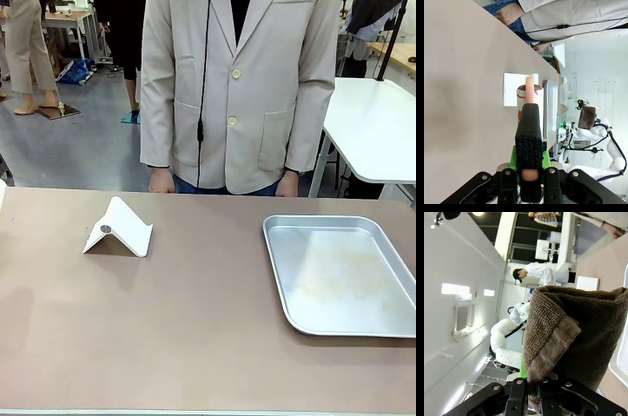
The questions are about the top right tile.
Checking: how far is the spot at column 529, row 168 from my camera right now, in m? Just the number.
0.104
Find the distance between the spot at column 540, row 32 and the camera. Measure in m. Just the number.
0.684
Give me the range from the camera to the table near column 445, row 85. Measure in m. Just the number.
0.266
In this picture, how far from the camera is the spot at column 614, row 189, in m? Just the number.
3.277
